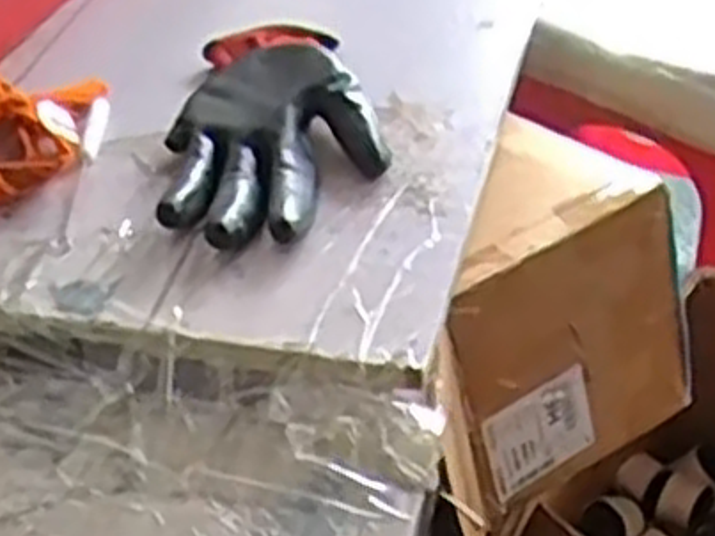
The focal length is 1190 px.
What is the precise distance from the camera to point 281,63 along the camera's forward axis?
714 mm

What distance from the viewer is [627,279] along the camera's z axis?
86.8cm

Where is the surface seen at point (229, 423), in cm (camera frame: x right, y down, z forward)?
(-5.8, 7.1, 54.4)

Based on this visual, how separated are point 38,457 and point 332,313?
0.498 feet

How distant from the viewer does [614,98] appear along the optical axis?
1.221 m

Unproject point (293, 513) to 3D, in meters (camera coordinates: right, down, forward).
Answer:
(-0.027, 0.105, 0.509)

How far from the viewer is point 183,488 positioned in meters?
0.525

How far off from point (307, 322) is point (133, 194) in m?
0.148

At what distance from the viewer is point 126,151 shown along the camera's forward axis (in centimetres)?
69.4

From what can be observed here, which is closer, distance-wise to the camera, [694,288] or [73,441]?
[73,441]

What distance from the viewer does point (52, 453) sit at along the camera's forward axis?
0.546 m

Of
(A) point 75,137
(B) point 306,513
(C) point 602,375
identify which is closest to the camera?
(B) point 306,513

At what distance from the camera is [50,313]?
590mm

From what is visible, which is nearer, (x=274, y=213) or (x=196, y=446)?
(x=196, y=446)

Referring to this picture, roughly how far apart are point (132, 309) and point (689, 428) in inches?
33.05

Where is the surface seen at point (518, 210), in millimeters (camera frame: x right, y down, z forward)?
(117, -42, 854)

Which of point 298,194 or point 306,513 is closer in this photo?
point 306,513

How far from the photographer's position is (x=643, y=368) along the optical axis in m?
0.906

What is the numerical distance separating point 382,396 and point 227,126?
0.201 meters

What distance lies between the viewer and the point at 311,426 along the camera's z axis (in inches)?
21.06

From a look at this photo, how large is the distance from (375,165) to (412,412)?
0.557 ft

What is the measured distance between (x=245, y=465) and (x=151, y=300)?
110 millimetres

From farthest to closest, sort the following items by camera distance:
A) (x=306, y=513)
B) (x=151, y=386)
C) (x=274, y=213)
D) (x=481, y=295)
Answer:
1. (x=481, y=295)
2. (x=274, y=213)
3. (x=151, y=386)
4. (x=306, y=513)
